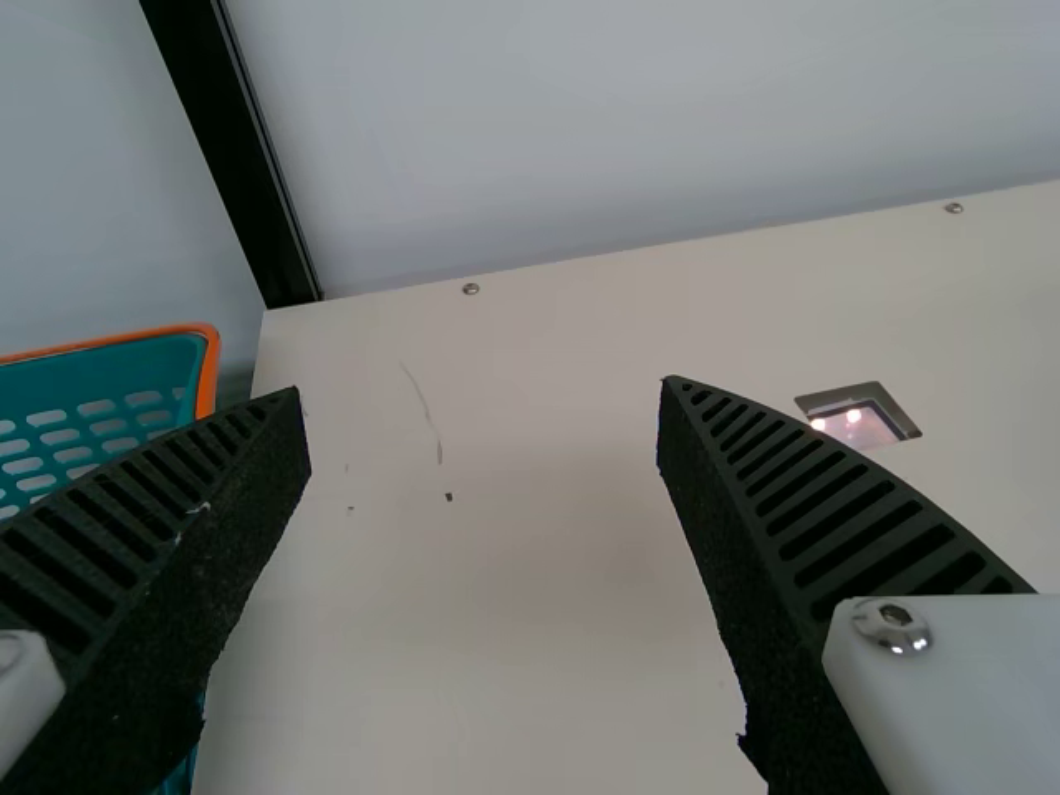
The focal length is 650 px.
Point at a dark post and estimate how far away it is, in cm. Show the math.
Location: (234, 151)
Endpoints: (206, 160), (267, 134)
Size in the image = sqrt((267 - 206)^2 + (160 - 134)^2) = 66 px
True size: about 4.3 cm
Distance = focal length * true size / size in the image = 650 * 4.3 / 66 = 42.3 cm
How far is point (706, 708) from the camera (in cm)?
29.0
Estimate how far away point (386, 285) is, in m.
0.546
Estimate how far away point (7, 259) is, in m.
0.478
